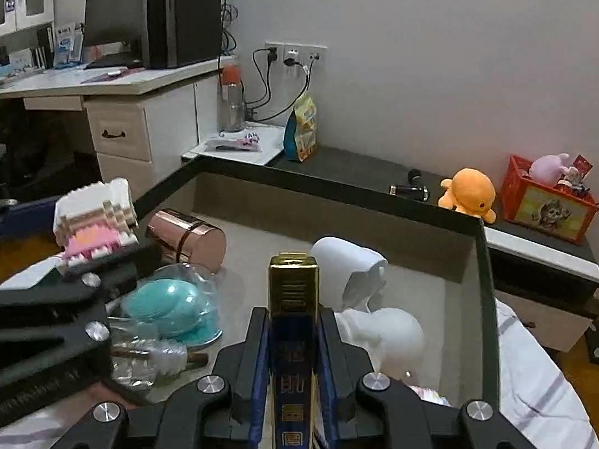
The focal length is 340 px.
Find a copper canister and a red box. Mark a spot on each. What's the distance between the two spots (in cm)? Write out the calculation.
Copper canister: pixel (190, 239), depth: about 24.2 cm
Red box: pixel (539, 206), depth: about 86.8 cm
Difference in the image plane: about 86.2 cm
Depth difference = 86.8 - 24.2 = 62.6 cm
Straight-line distance = sqrt(difference in the image plane^2 + depth difference^2) = sqrt(86.2^2 + 62.6^2) = 106.5 cm
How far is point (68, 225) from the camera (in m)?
0.134
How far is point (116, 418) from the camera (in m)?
0.060
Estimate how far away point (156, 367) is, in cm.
18.1
